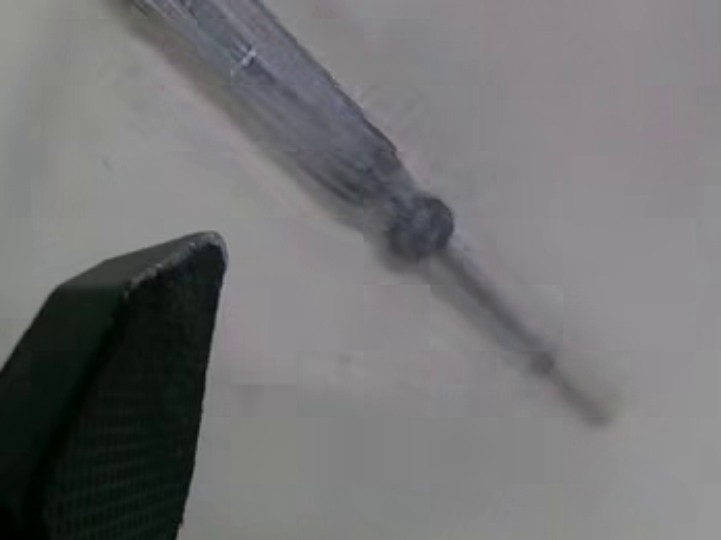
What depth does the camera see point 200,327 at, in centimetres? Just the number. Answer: 9.7
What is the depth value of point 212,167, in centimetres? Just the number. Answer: 13.1
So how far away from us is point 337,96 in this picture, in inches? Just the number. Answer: 5.2
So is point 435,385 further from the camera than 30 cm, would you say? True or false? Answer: false
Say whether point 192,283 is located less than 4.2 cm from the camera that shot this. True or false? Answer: false
